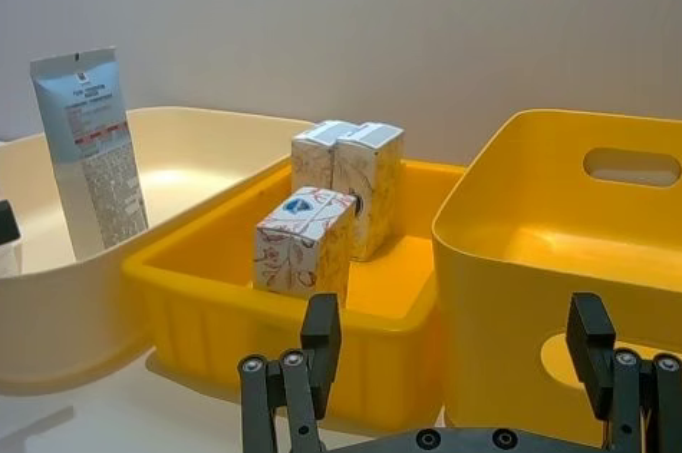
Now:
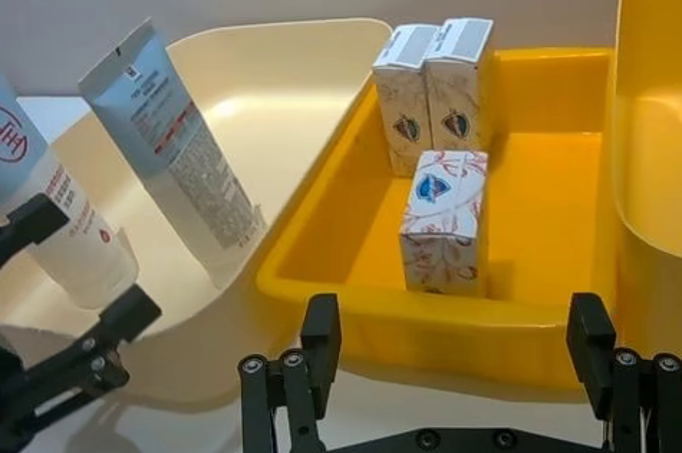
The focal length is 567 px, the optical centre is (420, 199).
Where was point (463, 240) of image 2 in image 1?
[306, 241]
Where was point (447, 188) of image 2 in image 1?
[310, 208]
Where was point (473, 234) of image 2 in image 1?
[316, 238]
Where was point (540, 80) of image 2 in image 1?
[436, 190]
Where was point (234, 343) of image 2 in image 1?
[80, 321]
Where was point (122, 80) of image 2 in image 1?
[71, 78]
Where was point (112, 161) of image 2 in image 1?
[38, 186]
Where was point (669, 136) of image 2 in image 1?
[539, 260]
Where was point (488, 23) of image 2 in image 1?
[398, 130]
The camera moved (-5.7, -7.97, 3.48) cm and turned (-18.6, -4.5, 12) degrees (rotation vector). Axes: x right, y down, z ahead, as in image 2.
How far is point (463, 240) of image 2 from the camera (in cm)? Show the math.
In image 1: (306, 241)
Lens distortion: small
Without the rotation = (306, 241) rotated by (18.6, 4.5, -12) degrees = (341, 75)
Parallax in y = 75 − 240 = -165 px
Pixels from centre = 75 − 199 = -124 px
Depth = (focal length × move down − pixels from centre × move ahead) / parallax = (567 × (-7.97) − (-124) × 3.48) / (-165) = (-4518.99 − (-431.52)) / (-165) = -4087.47 / (-165) = 24.8 cm
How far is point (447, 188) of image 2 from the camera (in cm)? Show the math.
In image 1: (310, 208)
Lens distortion: small
Without the rotation = (310, 208) rotated by (18.6, 4.5, -12) degrees = (337, 40)
Parallax in y = 40 − 188 = -148 px
Pixels from centre = 40 − 199 = -159 px
Depth = (focal length × move down − pixels from centre × move ahead) / parallax = (567 × (-7.97) − (-159) × 3.48) / (-148) = (-4518.99 − (-553.32)) / (-148) = -3965.67 / (-148) = 26.8 cm
